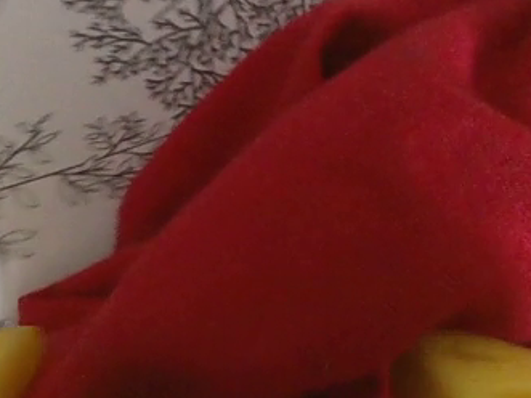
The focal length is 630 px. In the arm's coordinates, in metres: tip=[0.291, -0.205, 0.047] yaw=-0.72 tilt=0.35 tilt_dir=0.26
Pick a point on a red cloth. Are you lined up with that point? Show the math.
Red cloth: pixel (448, 153)
Spot straight below the gripper: (214, 351)
Gap right in the image ≈ 0.025 m
Gap up in the image ≈ 0.032 m
Image right, in the arm's axes = (cos(yaw), sin(yaw)) = (cos(-0.72), sin(-0.72)) = (0.752, -0.659)
Image up, in the arm's axes = (-sin(yaw), cos(yaw)) = (0.659, 0.752)
Move = gap right × image right + gap up × image up = 0.025 × (0.752, -0.659) + 0.032 × (0.659, 0.752) = (0.040, 0.008) m
Target = tip + move = (0.291, -0.205) + (0.040, 0.008) = (0.331, -0.197) m
Length of the move = √(0.040² + 0.008²) = 0.041 m
Lined up (within 0.02 m)? 0.041 ≥ 0.02, so no
